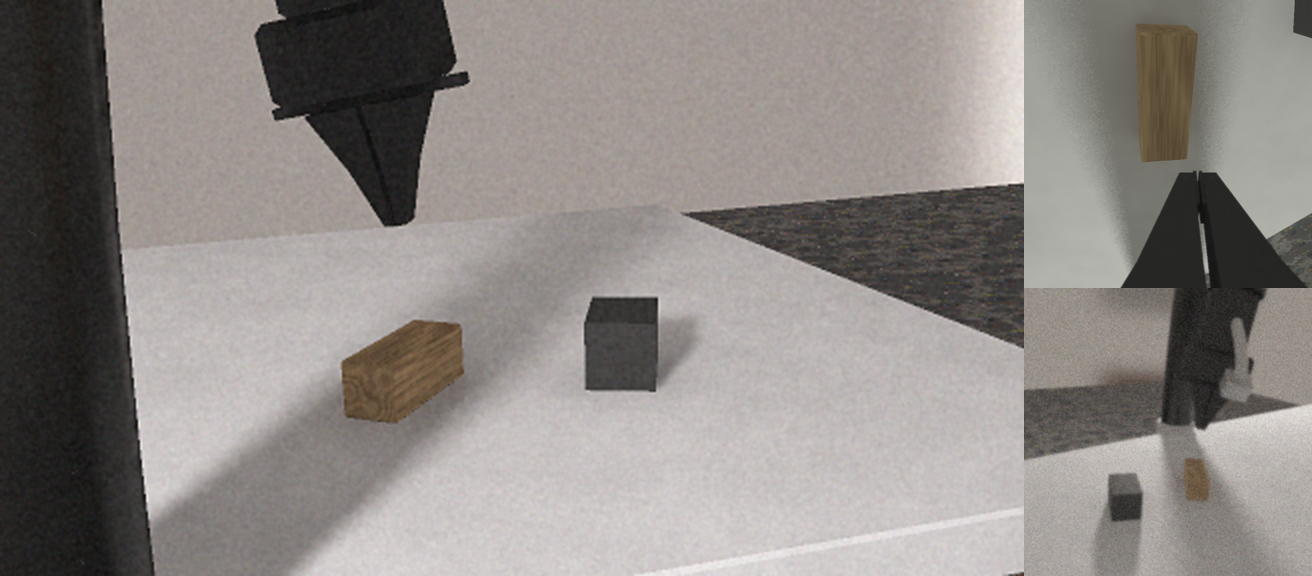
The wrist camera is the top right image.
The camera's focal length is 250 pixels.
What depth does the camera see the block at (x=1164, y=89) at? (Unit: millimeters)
The camera is 139 millimeters from the block at (x=1164, y=89).
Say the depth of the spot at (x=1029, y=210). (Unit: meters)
Around 0.214 meters.
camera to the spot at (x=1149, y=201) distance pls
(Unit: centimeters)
The depth is 22.9 centimeters.
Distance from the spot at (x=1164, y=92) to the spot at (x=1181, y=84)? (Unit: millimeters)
~11 millimeters
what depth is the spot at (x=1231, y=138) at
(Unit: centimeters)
20.4 centimeters from the camera.
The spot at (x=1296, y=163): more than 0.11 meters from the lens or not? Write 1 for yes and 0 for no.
1
